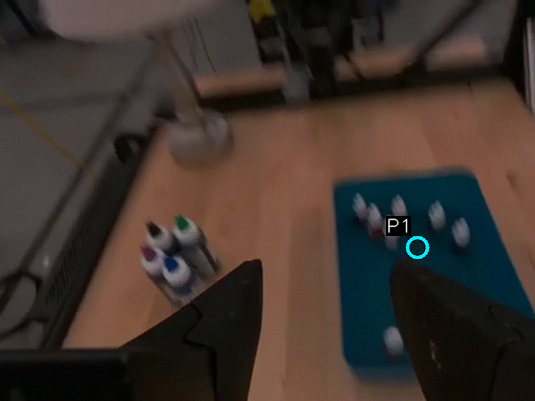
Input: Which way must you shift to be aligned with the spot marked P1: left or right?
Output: right
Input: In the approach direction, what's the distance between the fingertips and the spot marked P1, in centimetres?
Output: 33.3
